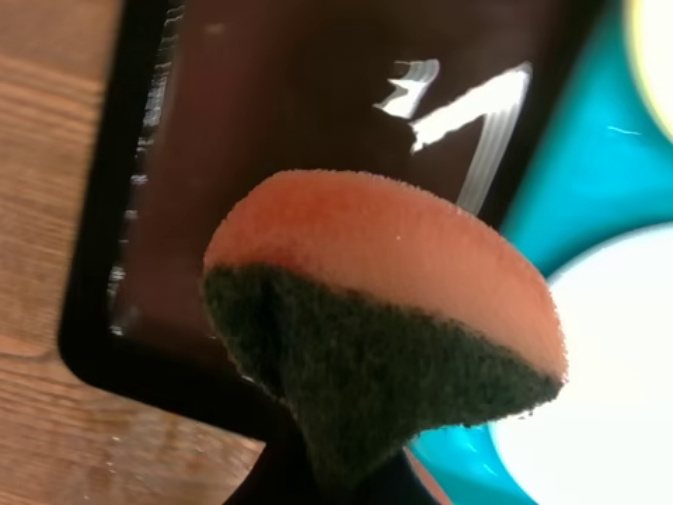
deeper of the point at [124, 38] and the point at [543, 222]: the point at [543, 222]
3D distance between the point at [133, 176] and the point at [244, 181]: 5.9 cm
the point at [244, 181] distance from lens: 23.8 cm
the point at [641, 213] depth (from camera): 23.5 cm
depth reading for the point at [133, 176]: 23.8 cm
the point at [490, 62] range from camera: 21.6 cm
